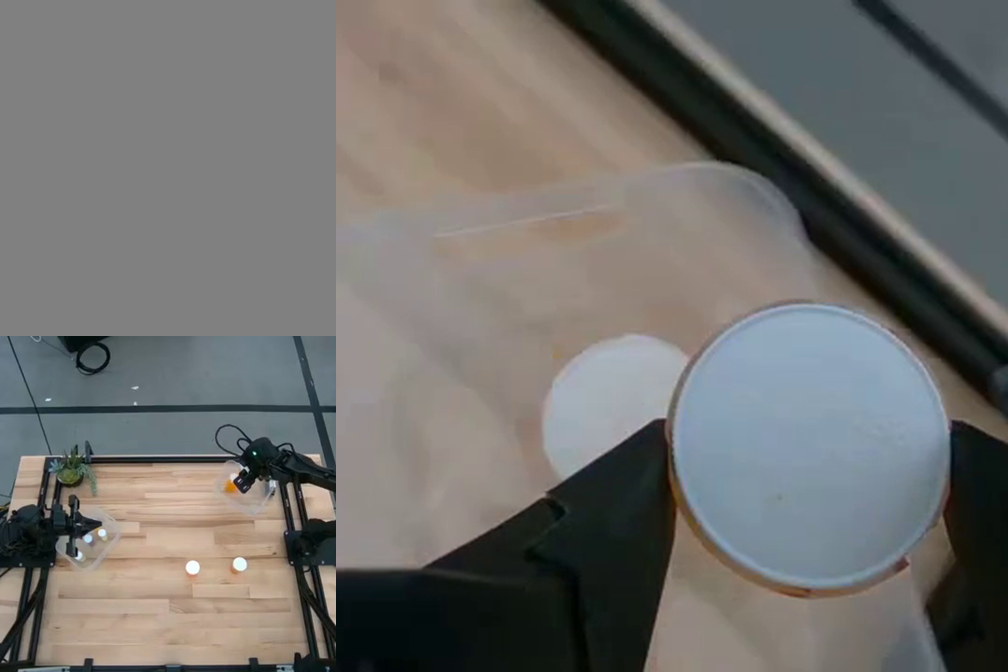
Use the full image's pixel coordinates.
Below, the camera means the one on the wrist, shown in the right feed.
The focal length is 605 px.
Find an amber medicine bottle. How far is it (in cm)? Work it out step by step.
Location: (809, 444)
Opposite edges: (808, 305), (808, 594)
Size in pixels = 594 - 305 = 289 px
Real size: about 4.5 cm
Distance from the camera = focal length * real size / size in pixels = 605 * 4.5 / 289 = 9.4 cm
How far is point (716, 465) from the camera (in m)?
0.09
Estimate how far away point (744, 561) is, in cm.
8.9
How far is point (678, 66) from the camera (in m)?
0.27
